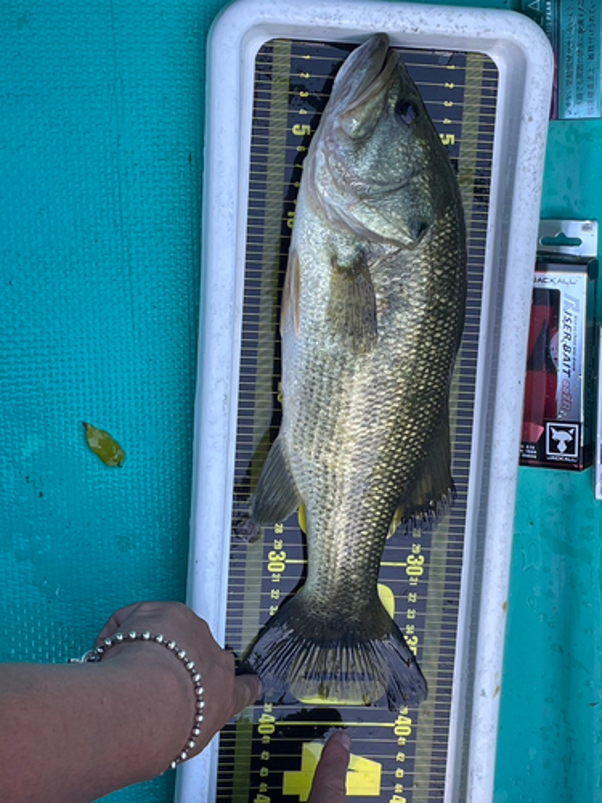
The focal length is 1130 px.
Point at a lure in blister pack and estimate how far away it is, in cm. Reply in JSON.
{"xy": [541, 365], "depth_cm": 72.5}
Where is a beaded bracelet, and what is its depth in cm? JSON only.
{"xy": [177, 654], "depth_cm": 59.5}
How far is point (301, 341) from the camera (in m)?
0.649
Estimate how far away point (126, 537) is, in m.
0.709
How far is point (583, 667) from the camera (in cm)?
74.5
